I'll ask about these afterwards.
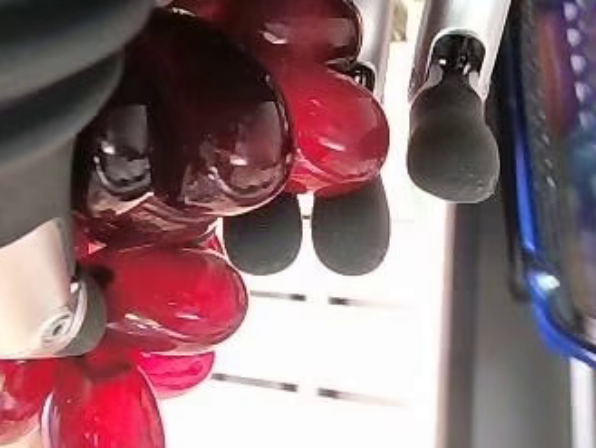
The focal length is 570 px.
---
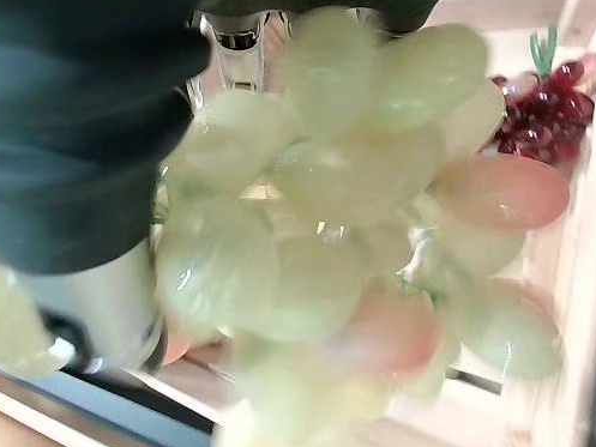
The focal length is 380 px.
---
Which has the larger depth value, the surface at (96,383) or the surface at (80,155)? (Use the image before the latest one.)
the surface at (96,383)
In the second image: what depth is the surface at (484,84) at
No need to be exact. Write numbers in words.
one hundred millimetres
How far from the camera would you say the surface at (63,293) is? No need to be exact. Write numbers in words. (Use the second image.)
sixty-two millimetres
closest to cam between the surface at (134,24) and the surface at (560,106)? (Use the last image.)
the surface at (134,24)
